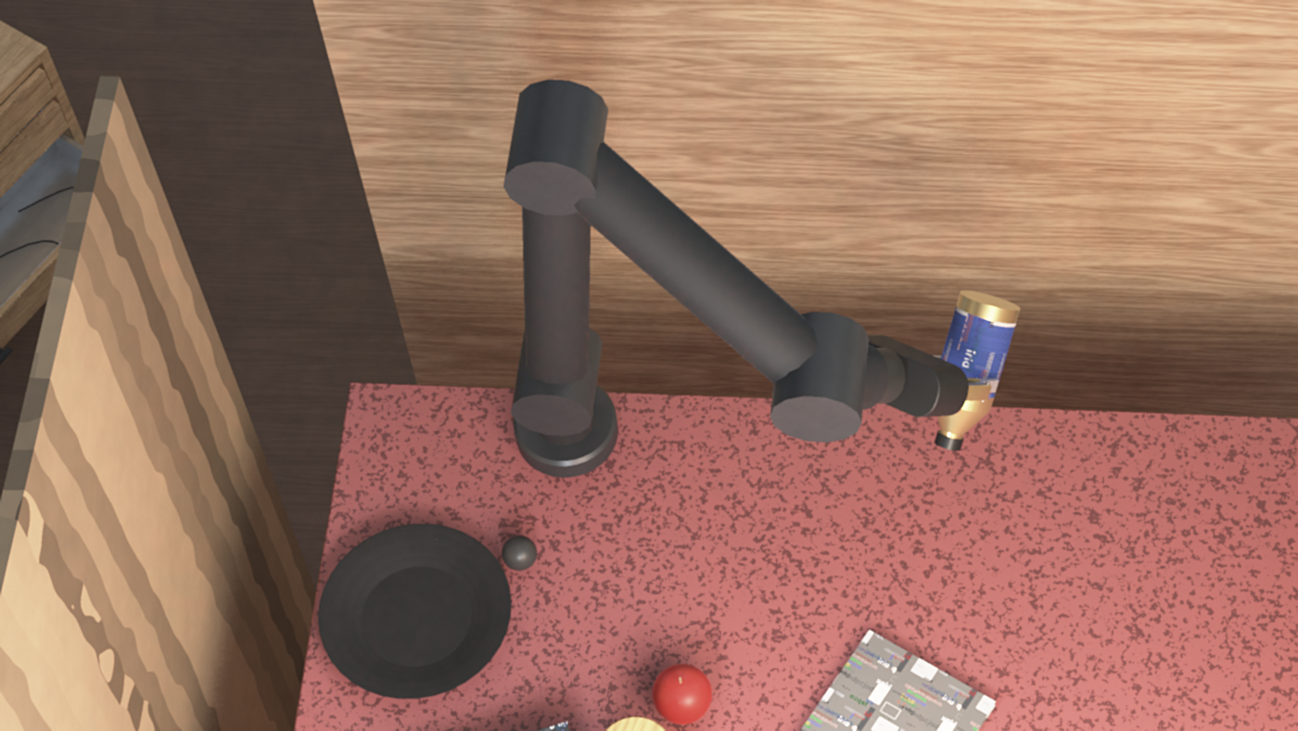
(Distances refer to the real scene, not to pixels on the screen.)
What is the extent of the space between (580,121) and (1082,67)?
2.112ft

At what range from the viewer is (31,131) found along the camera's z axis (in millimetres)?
4036

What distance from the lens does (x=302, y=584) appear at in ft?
11.700

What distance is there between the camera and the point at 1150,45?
286.6 cm

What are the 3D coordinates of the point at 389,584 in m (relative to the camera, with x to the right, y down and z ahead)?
(-0.289, 0.245, 2.987)

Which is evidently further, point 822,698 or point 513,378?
point 513,378

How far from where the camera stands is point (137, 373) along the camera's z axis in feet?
9.092

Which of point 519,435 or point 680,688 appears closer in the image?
point 680,688

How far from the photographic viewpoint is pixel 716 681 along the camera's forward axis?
290.5 cm

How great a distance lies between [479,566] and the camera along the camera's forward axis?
9.778 feet

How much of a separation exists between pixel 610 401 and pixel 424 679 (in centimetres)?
38.9

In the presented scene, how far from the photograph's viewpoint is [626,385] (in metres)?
3.570

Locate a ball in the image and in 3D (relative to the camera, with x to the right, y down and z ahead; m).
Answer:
(519, 553), at (-0.143, 0.208, 2.960)

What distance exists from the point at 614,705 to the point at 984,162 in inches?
29.70

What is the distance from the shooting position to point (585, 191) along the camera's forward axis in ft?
8.413

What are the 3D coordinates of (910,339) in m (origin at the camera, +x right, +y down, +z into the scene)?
(0.334, -0.034, 3.412)

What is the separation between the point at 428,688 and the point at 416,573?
0.489 ft

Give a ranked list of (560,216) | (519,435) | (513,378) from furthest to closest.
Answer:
(513,378) → (519,435) → (560,216)
